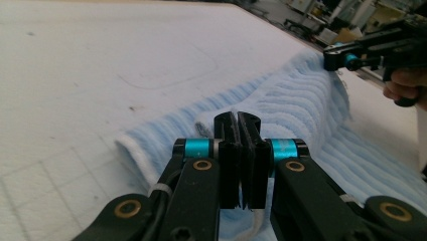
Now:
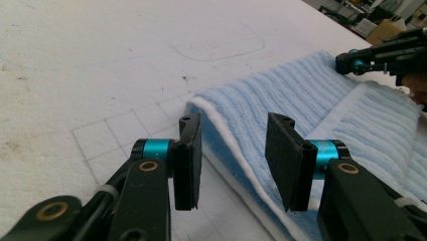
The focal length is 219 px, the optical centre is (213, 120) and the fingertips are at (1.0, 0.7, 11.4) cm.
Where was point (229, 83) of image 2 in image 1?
[169, 114]
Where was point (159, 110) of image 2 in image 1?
[102, 145]
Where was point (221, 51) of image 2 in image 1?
[172, 77]
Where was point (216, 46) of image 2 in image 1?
[167, 73]
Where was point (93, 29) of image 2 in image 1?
[36, 67]
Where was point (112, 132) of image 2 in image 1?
[47, 173]
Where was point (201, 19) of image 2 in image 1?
[154, 46]
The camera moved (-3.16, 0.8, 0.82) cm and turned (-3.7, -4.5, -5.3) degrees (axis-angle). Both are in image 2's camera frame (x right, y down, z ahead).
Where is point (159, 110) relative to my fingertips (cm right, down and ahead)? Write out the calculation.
Match in image 1: (102, 145)
Lens distortion: small
Without the rotation = (102, 145) rotated by (3.7, 4.5, 5.3) degrees = (122, 121)
Shift in x = 122 - 159 = -37 px
Pixels from centre = 122 - 213 = -91 px
Depth = (focal length · move right - pixels from centre · move ahead) / shift = (219 · (-3.16) - (-91) · 0.82) / (-37) = (-692.04 - (-74.62)) / (-37) = -617.42 / (-37) = 16.7 cm
Right of the camera = (x - centre x) · depth / focal length = (159 - 213) · 16.7 / 219 = -4.1 cm
Down from the camera = (y - centre y) · depth / focal length = (110 - 120) · 16.7 / 219 = -0.8 cm
Offset = (right, down, depth) - fingertips = (-4.1, -0.8, 16.7) - (1.0, 0.7, 11.4) = (-5.1, -1.5, 5.3) cm
Between the fingers? no
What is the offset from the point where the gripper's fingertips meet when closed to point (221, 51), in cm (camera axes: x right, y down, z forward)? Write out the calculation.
Match in image 1: (172, 77)
Lens distortion: small
Without the rotation = (172, 77) rotated by (3.7, 4.5, 5.3) degrees = (194, 60)
Shift in x = 194 - 221 = -27 px
Pixels from centre = 194 - 213 = -19 px
Depth = (focal length · move right - pixels from centre · move ahead) / shift = (219 · (-3.16) - (-19) · 0.82) / (-27) = (-692.04 - (-15.58)) / (-27) = -676.46 / (-27) = 25.1 cm
Right of the camera = (x - centre x) · depth / focal length = (221 - 213) · 25.1 / 219 = 0.9 cm
Down from the camera = (y - centre y) · depth / focal length = (51 - 120) · 25.1 / 219 = -7.9 cm
Offset = (right, down, depth) - fingertips = (0.9, -7.9, 25.1) - (1.0, 0.7, 11.4) = (-0.1, -8.6, 13.7) cm
Between the fingers? no
